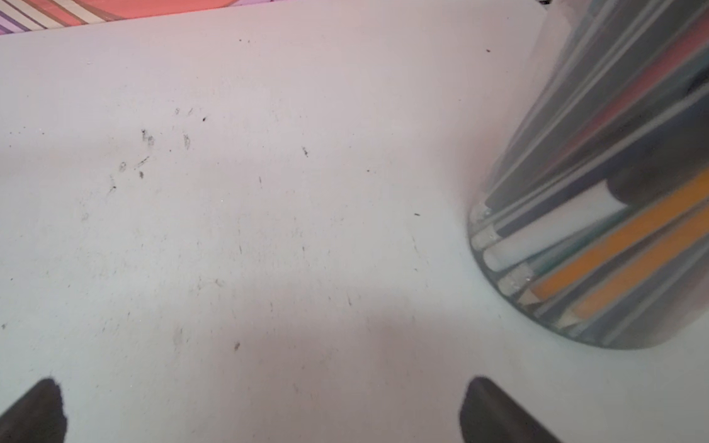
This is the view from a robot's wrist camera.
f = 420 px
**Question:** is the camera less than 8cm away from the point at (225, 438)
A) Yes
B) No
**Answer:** B)

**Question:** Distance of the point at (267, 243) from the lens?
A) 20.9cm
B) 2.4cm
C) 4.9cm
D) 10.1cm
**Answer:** A)

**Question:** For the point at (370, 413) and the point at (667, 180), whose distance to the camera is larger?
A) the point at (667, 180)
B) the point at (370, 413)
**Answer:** B)

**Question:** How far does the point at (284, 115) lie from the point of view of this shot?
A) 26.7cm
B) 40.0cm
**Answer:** A)

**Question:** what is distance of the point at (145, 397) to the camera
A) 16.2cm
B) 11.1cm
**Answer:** A)

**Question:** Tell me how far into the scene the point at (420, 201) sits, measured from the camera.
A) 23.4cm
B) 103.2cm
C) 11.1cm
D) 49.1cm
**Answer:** A)

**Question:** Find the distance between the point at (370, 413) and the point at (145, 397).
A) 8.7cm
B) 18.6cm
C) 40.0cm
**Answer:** A)

